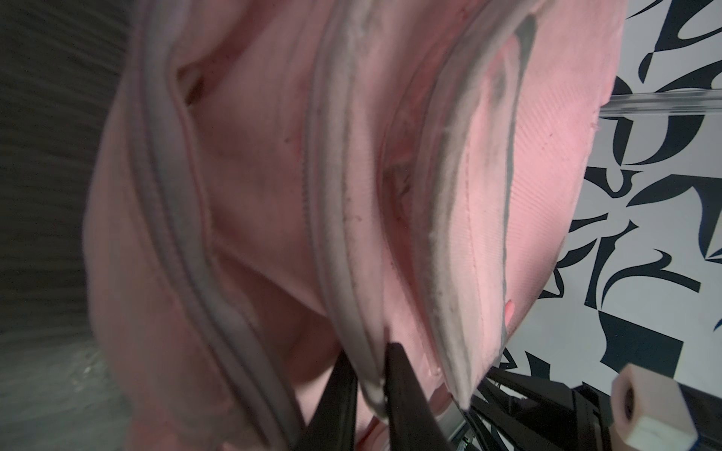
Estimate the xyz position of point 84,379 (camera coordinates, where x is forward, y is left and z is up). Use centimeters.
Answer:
(8.5, 9.6, -5.2)

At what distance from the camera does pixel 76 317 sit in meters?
0.08

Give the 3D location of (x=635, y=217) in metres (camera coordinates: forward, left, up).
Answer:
(0.593, -0.626, -0.001)

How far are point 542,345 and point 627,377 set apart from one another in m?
0.62

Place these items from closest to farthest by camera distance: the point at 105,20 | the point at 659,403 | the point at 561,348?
1. the point at 105,20
2. the point at 659,403
3. the point at 561,348

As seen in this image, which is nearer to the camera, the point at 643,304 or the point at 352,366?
the point at 352,366

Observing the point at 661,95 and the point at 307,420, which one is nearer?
the point at 307,420

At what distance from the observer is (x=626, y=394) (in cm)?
15.9

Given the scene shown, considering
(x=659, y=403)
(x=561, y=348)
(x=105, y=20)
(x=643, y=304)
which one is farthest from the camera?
(x=561, y=348)

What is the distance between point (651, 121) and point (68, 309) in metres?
0.96

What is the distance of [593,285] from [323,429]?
80.2 cm

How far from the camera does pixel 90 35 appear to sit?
0.07 metres

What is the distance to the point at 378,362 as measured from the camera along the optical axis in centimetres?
8.1

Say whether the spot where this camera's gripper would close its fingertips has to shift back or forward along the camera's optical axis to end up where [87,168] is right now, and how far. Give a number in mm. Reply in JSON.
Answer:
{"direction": "back", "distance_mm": 19}

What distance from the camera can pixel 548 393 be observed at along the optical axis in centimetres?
20.5

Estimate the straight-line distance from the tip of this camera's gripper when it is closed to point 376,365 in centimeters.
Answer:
1.6

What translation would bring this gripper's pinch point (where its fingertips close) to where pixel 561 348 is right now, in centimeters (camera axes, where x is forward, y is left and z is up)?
(54.3, -48.8, -26.1)

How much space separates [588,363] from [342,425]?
2.654ft

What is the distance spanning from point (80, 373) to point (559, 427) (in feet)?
0.92

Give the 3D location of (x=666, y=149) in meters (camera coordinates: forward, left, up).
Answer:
(0.579, -0.684, 0.144)

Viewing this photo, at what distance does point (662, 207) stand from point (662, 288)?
6.61 inches

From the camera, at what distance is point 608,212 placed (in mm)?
623

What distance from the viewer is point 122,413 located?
0.312ft

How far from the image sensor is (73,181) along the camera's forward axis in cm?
7.4

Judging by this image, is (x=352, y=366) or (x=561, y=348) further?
(x=561, y=348)

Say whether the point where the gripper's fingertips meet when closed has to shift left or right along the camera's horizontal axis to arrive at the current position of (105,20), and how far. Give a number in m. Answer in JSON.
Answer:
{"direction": "left", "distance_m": 0.074}

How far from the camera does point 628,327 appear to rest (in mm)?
570
